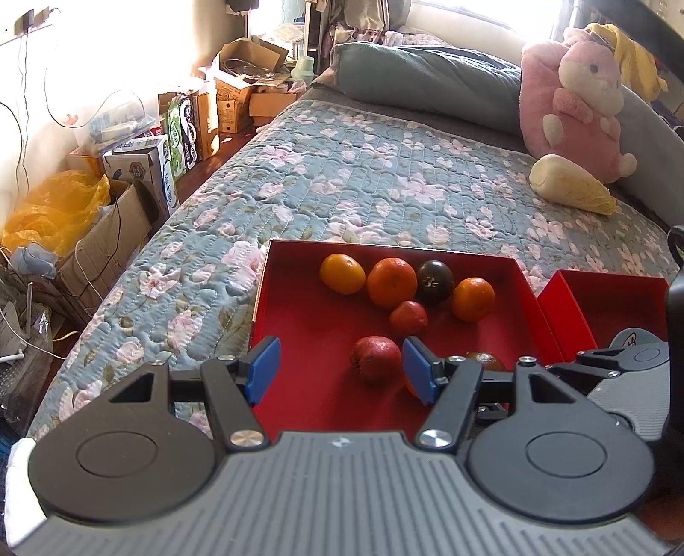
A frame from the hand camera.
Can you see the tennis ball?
no

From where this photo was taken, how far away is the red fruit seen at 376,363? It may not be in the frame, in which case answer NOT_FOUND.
~0.204 meters

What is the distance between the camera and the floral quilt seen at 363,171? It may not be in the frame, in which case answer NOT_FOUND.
~0.429 meters

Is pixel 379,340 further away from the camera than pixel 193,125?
no

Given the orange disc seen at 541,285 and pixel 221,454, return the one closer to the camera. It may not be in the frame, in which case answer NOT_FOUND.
NOT_FOUND

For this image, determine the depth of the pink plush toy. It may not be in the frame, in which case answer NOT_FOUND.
~0.469 meters

